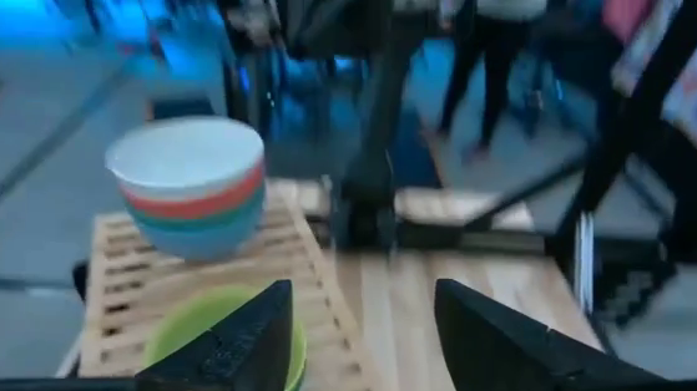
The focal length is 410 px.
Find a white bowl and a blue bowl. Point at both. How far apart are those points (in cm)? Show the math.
White bowl: pixel (181, 157), depth: about 39.3 cm
Blue bowl: pixel (208, 243), depth: about 40.6 cm
Offset in the image plane: about 8.7 cm
Depth offset = 40.6 - 39.3 = 1.3 cm
Total distance = sqrt(offset in the image plane^2 + depth offset^2) = sqrt(8.7^2 + 1.3^2) = 8.8 cm
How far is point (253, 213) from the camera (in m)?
0.425
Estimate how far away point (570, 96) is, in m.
3.258
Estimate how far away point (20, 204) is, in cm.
200.7
